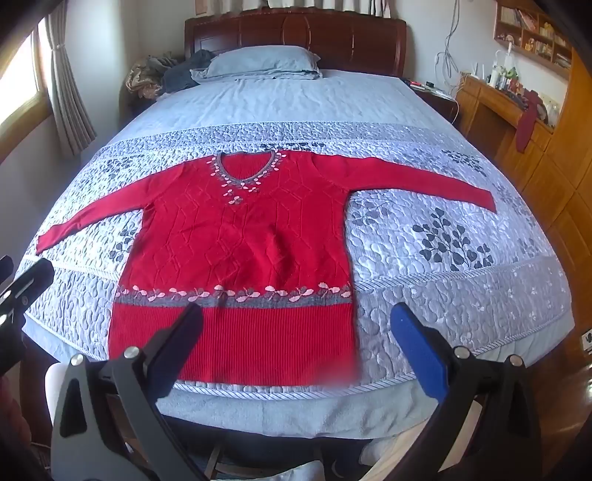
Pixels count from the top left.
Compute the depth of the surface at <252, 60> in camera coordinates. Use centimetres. Its depth is about 107.5 cm.
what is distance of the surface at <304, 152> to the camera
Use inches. It's roughly 23.2 in from the lens.
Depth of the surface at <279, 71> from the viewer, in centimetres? Approximately 111.5 cm.
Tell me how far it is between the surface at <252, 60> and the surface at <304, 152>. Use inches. The distance is about 42.1 in.
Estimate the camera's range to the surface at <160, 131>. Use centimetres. That's 72.2 cm.
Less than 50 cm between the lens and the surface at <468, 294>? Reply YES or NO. YES
